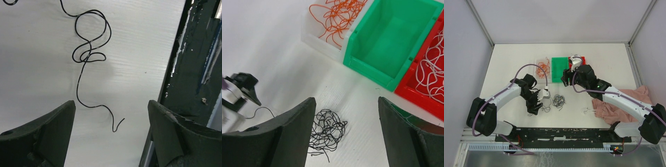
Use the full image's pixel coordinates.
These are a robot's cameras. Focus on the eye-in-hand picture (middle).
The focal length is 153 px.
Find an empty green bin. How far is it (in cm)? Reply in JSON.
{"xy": [389, 39], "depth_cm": 35.8}
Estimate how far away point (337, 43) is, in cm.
37.4
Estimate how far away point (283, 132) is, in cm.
7.6
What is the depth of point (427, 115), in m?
0.309
